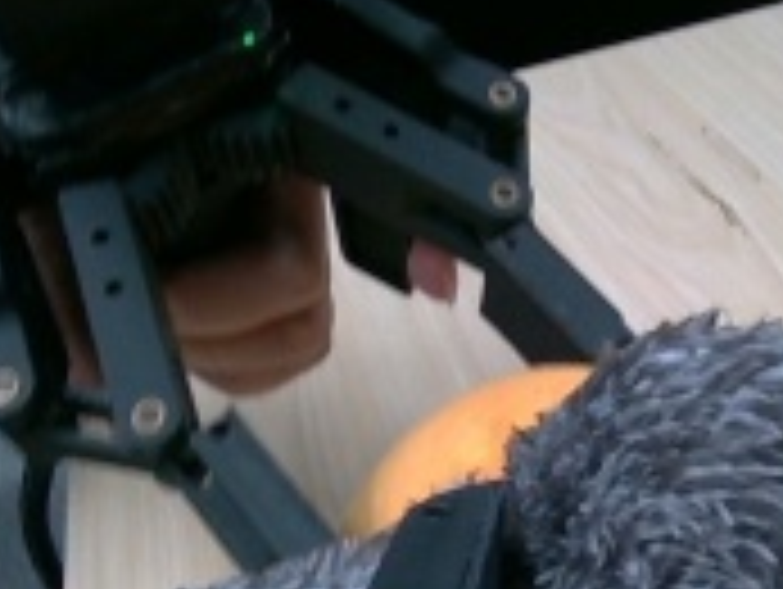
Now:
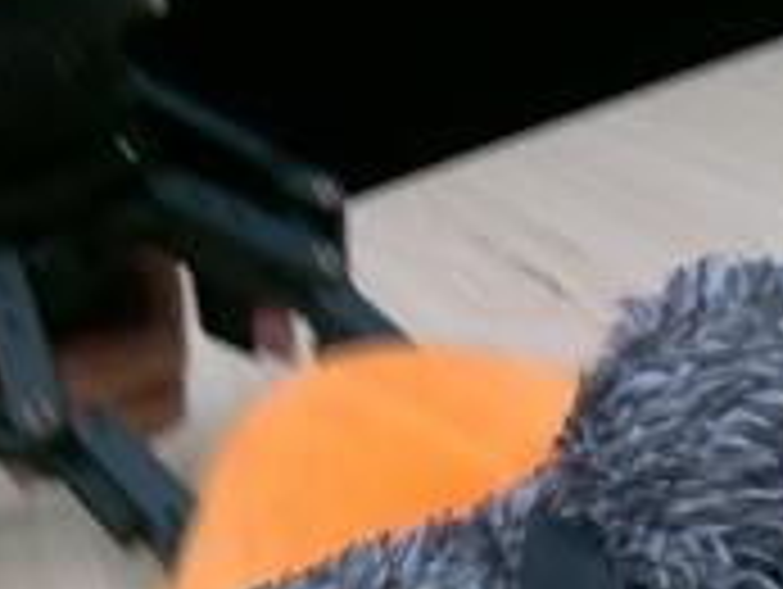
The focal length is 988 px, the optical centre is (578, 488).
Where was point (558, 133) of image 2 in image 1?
[747, 22]
